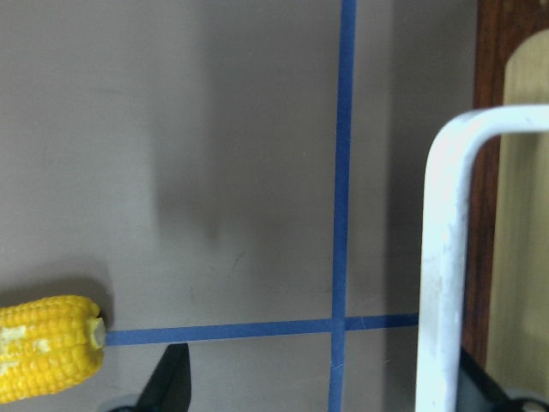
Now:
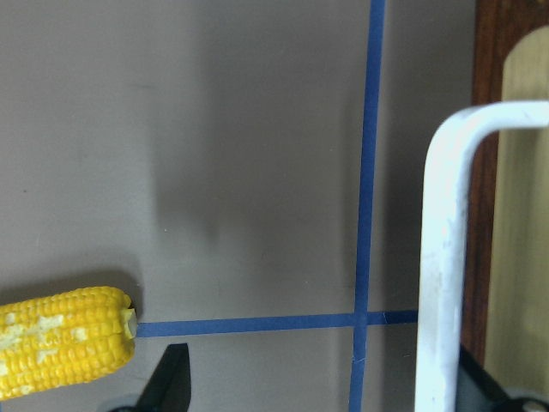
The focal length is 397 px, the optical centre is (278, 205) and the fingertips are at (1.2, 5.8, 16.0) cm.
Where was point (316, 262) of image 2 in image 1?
[291, 267]
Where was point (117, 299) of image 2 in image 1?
[83, 308]
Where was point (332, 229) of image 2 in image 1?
[308, 234]
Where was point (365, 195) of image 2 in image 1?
[340, 198]
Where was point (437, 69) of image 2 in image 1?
[414, 69]
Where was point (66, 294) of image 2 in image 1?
[31, 304]
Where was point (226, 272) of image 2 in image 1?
[198, 279]
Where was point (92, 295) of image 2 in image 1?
[56, 305]
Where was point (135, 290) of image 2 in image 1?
[105, 298]
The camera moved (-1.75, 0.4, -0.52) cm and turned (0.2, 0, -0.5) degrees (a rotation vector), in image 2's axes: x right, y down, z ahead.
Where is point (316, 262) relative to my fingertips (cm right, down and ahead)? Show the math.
Match in image 1: (291, 267)
Lens distortion: small
With the camera's turn undone = (291, 267) rotated by (-0.2, 0, 0.5) degrees = (290, 269)
Parallax in x = 290 − 316 = -26 px
Pixels from centre = 290 − 278 = 12 px
Depth = (focal length × move right − pixels from centre × move ahead) ÷ parallax = (397 × (-1.75) − 12 × (-0.52)) ÷ (-26) = (-694.75 − (-6.24)) ÷ (-26) = -688.51 ÷ (-26) = 26.5 cm
Right of the camera = (x − centre x) × depth ÷ focal length = (316 − 278) × 26.5 ÷ 397 = 2.5 cm
Down from the camera = (y − centre y) × depth ÷ focal length = (262 − 205) × 26.5 ÷ 397 = 3.8 cm
From the fingertips = (right, down, depth) − fingertips = (2.5, 3.8, 26.5) − (1.2, 5.8, 16.0) = (1.3, -2.0, 10.5) cm
Would closing now pinch that exact spot? no
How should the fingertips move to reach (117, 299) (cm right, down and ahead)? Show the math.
Match in image 1: (83, 308)
Lens distortion: small
With the camera's turn undone = (83, 308) rotated by (-0.2, 0, 0.5) degrees = (82, 308)
Parallax in x = 82 − 117 = -35 px
Pixels from centre = 82 − 278 = -196 px
Depth = (focal length × move right − pixels from centre × move ahead) ÷ parallax = (397 × (-1.75) − (-196) × (-0.52)) ÷ (-35) = (-694.75 − 101.92) ÷ (-35) = -796.67 ÷ (-35) = 22.8 cm
Right of the camera = (x − centre x) × depth ÷ focal length = (117 − 278) × 22.8 ÷ 397 = -9.2 cm
Down from the camera = (y − centre y) × depth ÷ focal length = (299 − 205) × 22.8 ÷ 397 = 5.4 cm
From the fingertips = (right, down, depth) − fingertips = (-9.2, 5.4, 22.8) − (1.2, 5.8, 16.0) = (-10.4, -0.4, 6.8) cm
Would closing now pinch that exact spot? no
